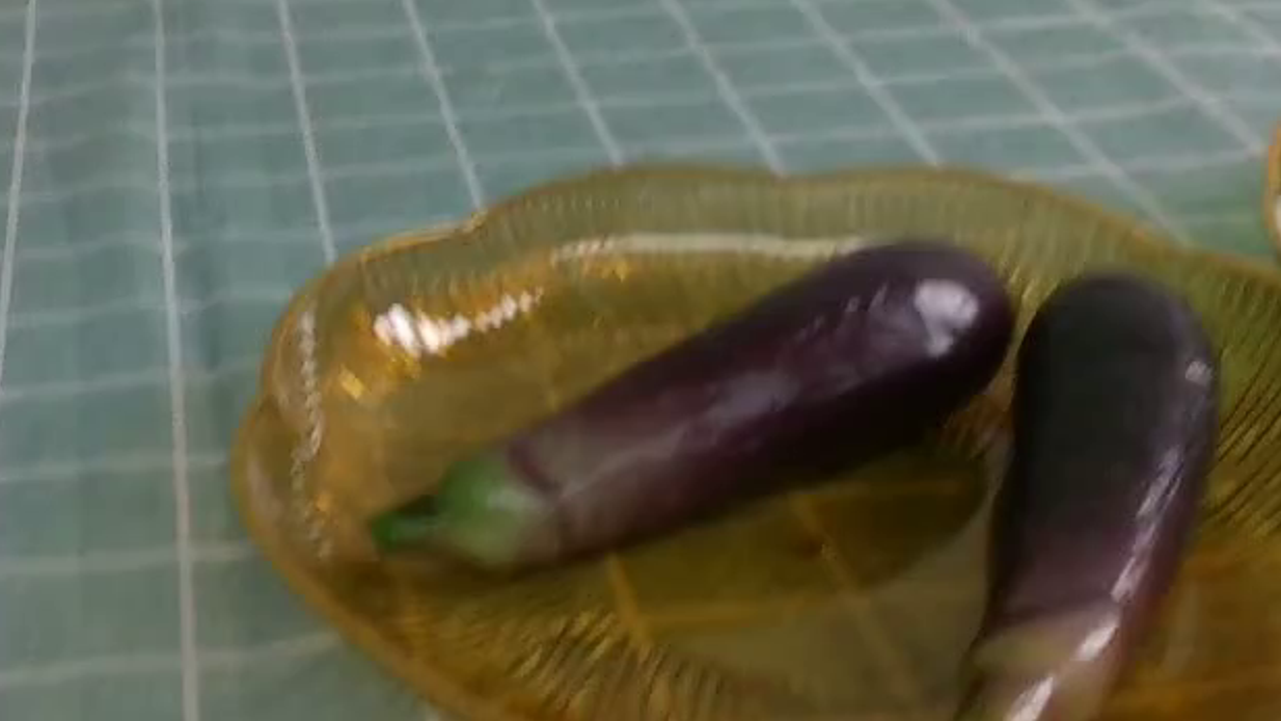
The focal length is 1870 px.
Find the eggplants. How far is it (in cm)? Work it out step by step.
Pixel: (727, 404)
Opposite edges: (658, 351), (742, 504)
Size in the image = sqrt((742 - 658)^2 + (504 - 351)^2) = 175 px
Physical size: about 3.9 cm
Depth = focal length * physical size / size in the image = 1870 * 3.9 / 175 = 41.7 cm
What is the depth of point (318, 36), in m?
0.67
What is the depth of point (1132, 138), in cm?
58.5
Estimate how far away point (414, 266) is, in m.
0.46
